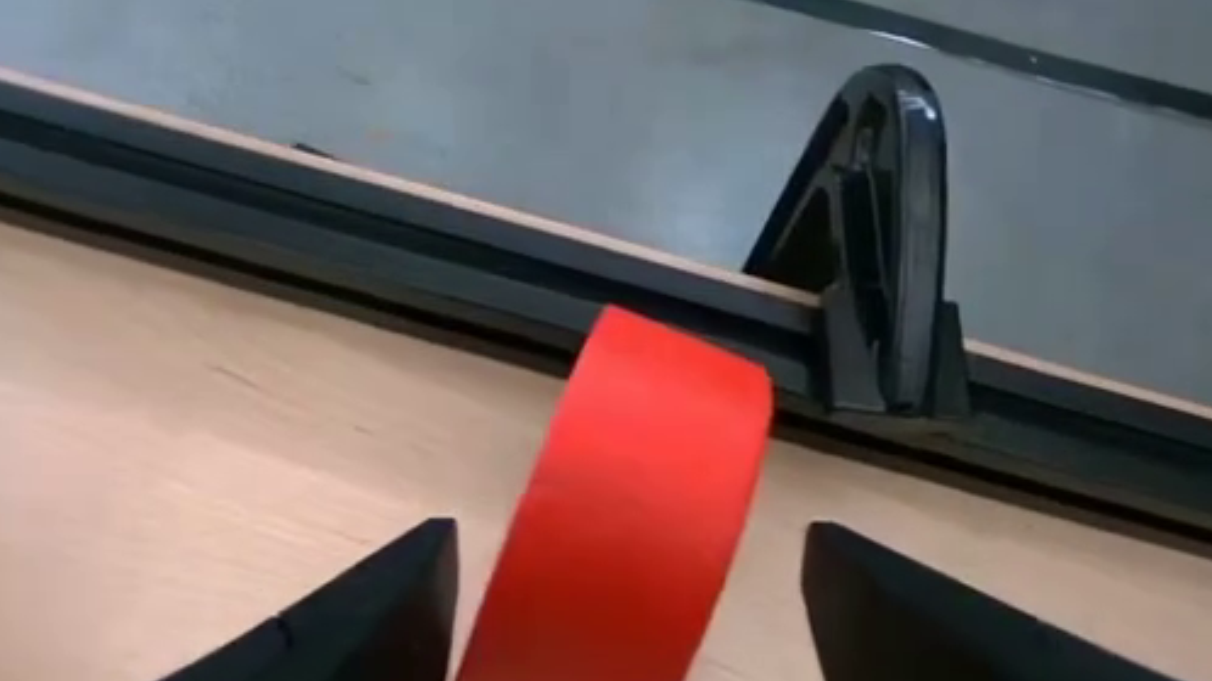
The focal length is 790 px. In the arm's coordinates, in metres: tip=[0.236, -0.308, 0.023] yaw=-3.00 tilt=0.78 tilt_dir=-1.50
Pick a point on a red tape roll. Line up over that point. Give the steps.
Red tape roll: at (619, 541)
Spot straight below the gripper: (641, 558)
Offset right in the image ≈ -0.006 m
Offset up in the image ≈ -0.004 m
Image right, in the arm's axes = (cos(yaw), sin(yaw)) = (cos(-3.00), sin(-3.00)) = (-0.990, -0.141)
Image up, in the arm's axes = (-sin(yaw), cos(yaw)) = (0.141, -0.990)
Move = offset right × image right + offset up × image up = -0.006 × (-0.990, -0.141) + (-0.004) × (0.141, -0.990) = (0.005, 0.005) m
New position = tip + move = (0.236, -0.308) + (0.005, 0.005) = (0.241, -0.303) m
Length of the move = √(0.005² + 0.005²) = 0.007 m
Lined up before moving (within 0.02 m)? 0.007 < 0.02, so yes
